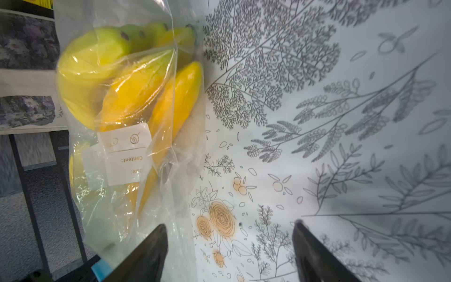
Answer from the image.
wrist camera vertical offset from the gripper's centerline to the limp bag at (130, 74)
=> up: 7.6 cm
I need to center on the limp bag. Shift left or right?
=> left
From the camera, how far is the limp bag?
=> 13.1 cm
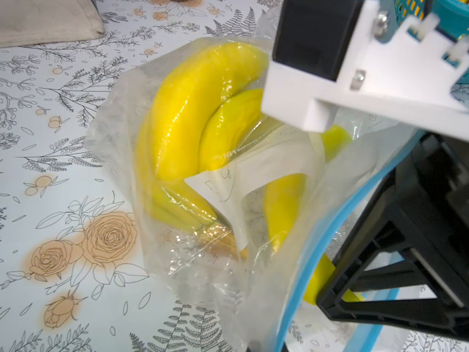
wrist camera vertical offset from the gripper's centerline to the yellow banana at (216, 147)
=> up: 4.6 cm
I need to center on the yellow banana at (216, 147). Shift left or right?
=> left
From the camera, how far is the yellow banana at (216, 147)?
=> 17.5 cm
